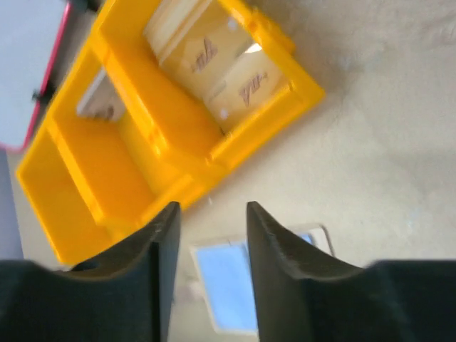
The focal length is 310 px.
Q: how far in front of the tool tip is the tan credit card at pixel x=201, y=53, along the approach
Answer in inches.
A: 7.5 inches
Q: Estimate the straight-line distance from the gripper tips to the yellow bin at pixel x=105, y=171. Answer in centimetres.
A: 23.7 centimetres
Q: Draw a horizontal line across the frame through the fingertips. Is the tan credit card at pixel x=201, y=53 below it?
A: no
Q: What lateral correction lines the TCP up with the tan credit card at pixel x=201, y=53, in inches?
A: left: 0.5 inches
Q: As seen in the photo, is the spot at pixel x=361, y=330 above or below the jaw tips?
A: below
